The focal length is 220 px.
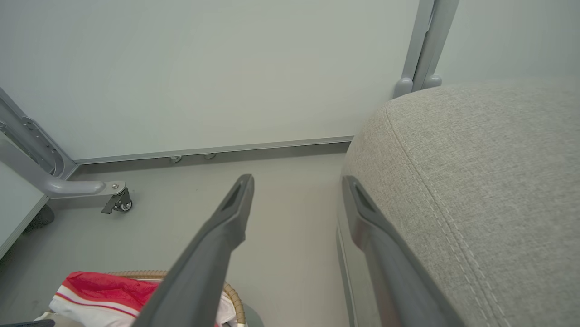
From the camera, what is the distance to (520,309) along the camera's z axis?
0.364 feet

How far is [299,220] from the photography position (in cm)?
54.1

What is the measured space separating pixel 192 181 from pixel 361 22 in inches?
23.65

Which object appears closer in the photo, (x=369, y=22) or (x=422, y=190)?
(x=422, y=190)

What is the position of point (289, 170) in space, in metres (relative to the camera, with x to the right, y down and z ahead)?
(-0.001, 0.021, 0.667)

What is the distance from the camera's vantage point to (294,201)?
585 mm

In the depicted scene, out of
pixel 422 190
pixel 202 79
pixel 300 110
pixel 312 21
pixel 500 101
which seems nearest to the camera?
pixel 422 190

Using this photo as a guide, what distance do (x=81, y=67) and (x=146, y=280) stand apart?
1.605 ft

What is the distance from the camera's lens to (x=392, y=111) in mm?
269

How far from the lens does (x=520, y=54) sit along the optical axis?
0.487m

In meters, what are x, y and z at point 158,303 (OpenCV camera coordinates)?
(-0.033, 0.035, 0.055)

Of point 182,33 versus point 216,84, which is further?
point 216,84

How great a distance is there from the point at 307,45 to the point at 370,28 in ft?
0.437

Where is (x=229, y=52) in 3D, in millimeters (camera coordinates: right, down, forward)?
(-129, -239, 473)

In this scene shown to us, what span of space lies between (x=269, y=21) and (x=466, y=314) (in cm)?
50.6

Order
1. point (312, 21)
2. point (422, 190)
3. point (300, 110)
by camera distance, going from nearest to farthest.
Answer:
1. point (422, 190)
2. point (312, 21)
3. point (300, 110)

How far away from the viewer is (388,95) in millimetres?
555

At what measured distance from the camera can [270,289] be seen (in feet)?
1.438

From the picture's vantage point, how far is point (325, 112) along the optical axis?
0.584 m

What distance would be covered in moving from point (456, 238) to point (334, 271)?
13.65 inches

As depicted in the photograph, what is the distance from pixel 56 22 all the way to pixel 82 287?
50.4cm

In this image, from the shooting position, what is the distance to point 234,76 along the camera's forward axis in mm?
509
